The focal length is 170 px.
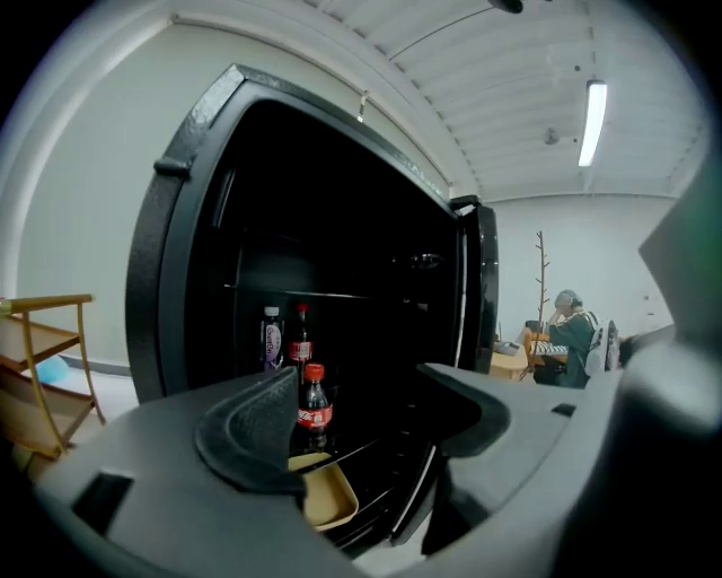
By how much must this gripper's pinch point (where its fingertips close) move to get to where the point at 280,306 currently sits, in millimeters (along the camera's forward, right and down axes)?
(278, -199, -4)

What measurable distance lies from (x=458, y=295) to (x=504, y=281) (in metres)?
3.071

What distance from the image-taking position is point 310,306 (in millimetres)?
436

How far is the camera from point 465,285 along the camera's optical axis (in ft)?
0.859

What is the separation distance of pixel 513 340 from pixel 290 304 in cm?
328.8

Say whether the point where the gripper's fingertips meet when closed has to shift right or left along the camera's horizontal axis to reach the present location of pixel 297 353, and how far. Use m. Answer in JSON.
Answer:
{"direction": "left", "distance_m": 0.147}

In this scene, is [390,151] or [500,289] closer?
[390,151]

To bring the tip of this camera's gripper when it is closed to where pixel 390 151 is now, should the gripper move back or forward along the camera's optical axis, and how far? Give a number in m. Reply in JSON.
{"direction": "forward", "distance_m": 0.044}

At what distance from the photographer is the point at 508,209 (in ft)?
7.577

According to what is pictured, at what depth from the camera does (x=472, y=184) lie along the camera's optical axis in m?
2.283

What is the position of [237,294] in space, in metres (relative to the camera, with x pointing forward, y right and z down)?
(0.325, -0.266, 0.017)

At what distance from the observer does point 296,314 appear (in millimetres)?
410

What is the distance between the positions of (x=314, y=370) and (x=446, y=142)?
8.326 ft

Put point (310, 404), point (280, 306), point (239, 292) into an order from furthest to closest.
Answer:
point (280, 306) → point (239, 292) → point (310, 404)

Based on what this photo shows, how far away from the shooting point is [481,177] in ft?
7.329

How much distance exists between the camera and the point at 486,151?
166.1 centimetres

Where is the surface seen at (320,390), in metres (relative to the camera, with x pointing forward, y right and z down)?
(0.238, -0.060, 0.162)

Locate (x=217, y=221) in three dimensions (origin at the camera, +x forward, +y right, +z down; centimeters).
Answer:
(10.5, -11.0, -5.0)

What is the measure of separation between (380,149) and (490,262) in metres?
0.235

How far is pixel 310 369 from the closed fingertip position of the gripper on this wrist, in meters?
0.171

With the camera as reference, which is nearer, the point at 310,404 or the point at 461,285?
the point at 310,404

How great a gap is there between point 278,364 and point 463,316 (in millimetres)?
379

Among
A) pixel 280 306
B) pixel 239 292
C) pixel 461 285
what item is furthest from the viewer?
pixel 280 306

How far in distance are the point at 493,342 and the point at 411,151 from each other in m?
1.965

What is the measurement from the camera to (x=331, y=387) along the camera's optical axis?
0.449 metres

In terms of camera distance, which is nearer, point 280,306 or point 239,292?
point 239,292

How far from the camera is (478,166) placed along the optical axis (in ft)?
6.561
